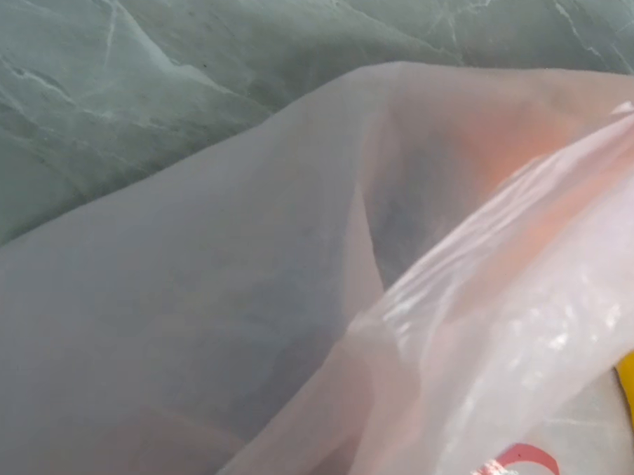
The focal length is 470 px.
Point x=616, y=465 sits 7.8 inches from the camera.
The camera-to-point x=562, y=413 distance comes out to 7.7 inches.
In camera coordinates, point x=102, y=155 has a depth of 6.2 inches.
